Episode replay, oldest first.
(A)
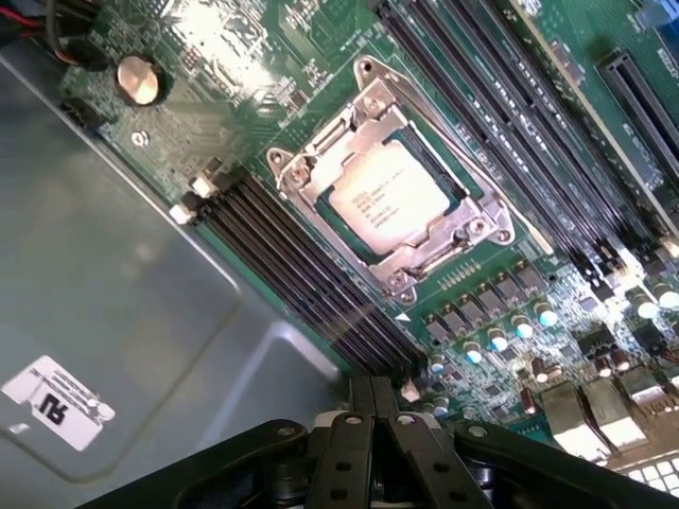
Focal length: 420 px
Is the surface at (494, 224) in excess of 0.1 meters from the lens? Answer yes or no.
Yes
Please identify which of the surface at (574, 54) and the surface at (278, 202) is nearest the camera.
The surface at (574, 54)
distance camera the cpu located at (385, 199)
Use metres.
0.185 meters
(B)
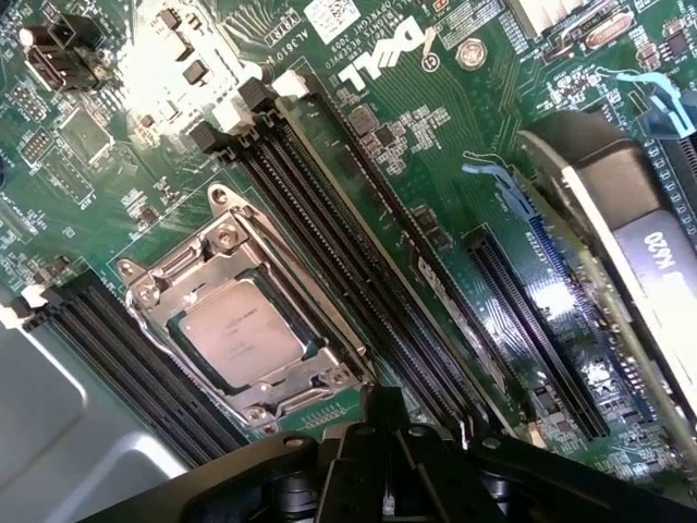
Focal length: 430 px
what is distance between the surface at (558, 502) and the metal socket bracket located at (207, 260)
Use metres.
0.132 meters
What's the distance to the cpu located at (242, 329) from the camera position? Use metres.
0.167 meters
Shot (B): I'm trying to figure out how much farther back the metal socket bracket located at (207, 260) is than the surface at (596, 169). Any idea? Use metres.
0.096 meters
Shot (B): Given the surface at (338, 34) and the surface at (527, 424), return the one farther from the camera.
The surface at (527, 424)
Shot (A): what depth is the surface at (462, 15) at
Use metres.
0.151 meters
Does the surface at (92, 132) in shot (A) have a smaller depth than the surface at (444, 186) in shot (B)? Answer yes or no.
No
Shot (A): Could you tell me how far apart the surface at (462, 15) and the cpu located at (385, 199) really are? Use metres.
0.075 meters
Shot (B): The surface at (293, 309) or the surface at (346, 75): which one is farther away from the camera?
The surface at (293, 309)
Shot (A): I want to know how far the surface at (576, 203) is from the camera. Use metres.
0.173 meters
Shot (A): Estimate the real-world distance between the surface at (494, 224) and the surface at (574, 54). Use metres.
0.070 meters
